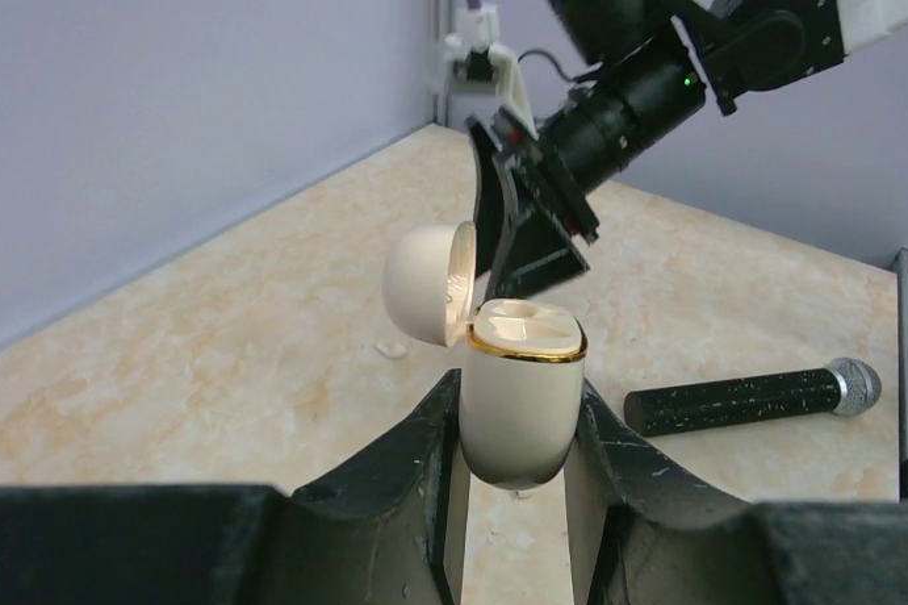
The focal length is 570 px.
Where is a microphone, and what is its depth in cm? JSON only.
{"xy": [836, 388], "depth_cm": 48.4}
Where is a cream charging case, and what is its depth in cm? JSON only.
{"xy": [523, 336], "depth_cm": 9.7}
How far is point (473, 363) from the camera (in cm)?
9.7
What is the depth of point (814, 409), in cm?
48.8
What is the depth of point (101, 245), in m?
0.556
